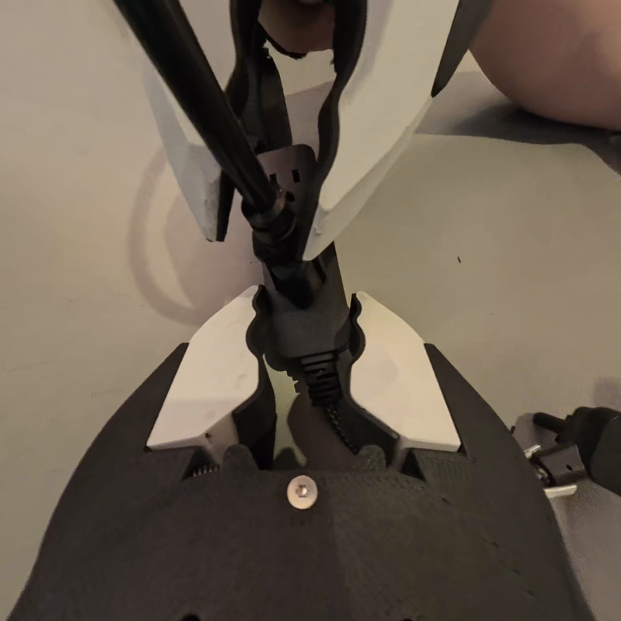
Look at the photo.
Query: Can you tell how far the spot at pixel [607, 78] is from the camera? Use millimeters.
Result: 188 mm
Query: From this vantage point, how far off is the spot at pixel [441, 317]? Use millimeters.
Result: 165 mm
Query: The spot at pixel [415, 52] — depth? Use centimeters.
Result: 6.4 cm
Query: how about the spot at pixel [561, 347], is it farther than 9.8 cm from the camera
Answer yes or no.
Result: Yes
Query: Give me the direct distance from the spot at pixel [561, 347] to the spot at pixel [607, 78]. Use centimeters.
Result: 19.8 cm
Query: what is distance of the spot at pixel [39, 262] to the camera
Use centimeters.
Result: 13.8 cm
